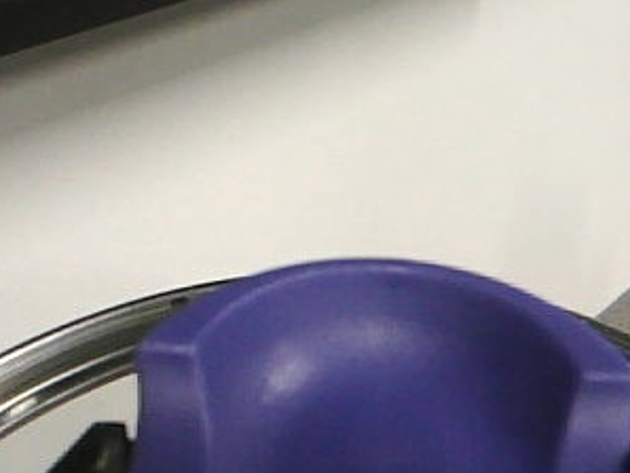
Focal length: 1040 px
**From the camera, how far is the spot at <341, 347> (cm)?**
About 12.5 centimeters.

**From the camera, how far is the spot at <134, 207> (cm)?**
Depth: 39.0 centimeters.

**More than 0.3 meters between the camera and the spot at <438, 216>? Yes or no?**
yes

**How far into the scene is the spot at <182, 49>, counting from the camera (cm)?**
39.1 centimeters, roughly.

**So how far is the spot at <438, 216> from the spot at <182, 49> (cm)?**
approx 19.1 centimeters

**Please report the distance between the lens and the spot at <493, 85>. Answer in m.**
Maybe 0.542 meters.

